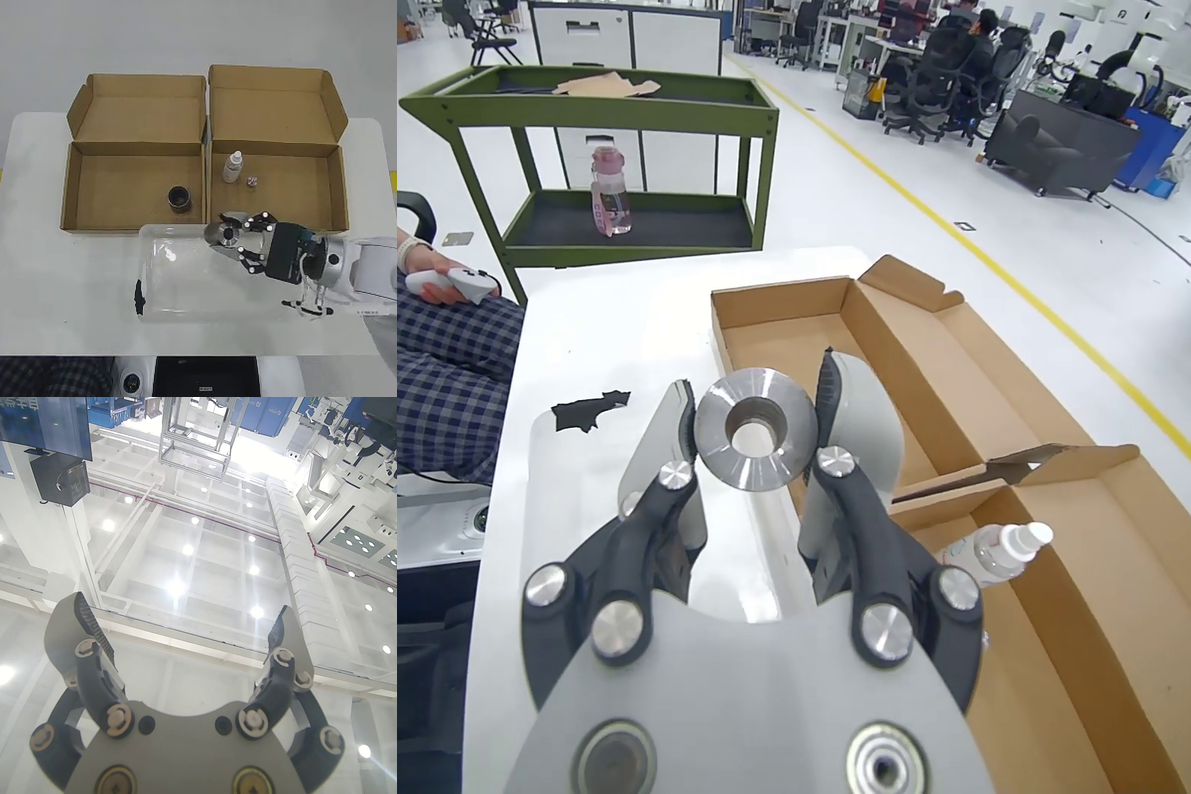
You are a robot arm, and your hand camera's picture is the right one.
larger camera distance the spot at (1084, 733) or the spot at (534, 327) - The spot at (534, 327).
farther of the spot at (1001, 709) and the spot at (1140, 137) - The spot at (1140, 137).
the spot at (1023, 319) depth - 1797 millimetres.
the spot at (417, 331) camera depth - 484 millimetres.
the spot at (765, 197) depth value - 840 millimetres.
